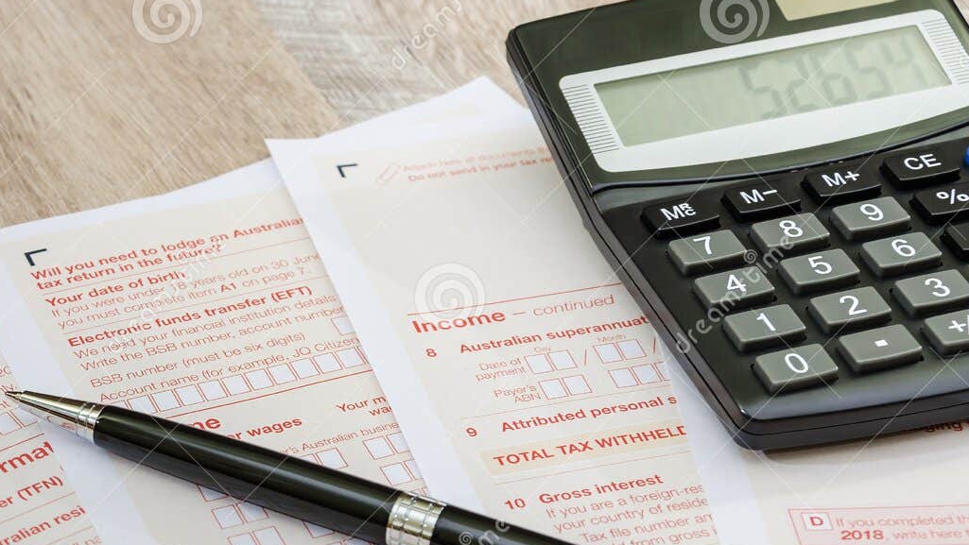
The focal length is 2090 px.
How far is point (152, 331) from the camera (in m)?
0.423
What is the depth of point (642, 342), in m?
0.416
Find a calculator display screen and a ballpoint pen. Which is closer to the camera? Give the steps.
Calculator display screen: at (770, 86), depth ≈ 43.3 cm
Ballpoint pen: at (411, 524), depth ≈ 37.7 cm
Comparison: 37.7 < 43.3
Answer: ballpoint pen
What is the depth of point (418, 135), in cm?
46.4
